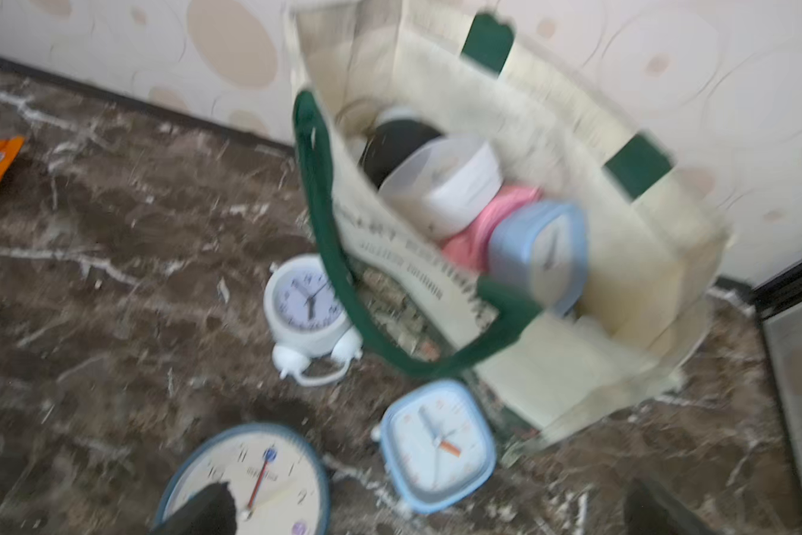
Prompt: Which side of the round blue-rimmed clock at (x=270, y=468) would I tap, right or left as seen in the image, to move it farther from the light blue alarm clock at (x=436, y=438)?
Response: Right.

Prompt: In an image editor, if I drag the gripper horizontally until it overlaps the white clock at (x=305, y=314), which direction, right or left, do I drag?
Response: Left.

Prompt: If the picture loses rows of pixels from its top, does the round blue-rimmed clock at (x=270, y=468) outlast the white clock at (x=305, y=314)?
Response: Yes.

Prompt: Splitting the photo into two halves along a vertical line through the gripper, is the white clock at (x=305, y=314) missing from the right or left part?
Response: Right.

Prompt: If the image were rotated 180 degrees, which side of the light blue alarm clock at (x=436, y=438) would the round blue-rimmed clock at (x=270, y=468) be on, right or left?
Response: Right.

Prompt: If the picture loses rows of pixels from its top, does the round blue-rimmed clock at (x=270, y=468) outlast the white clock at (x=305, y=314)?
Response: Yes.

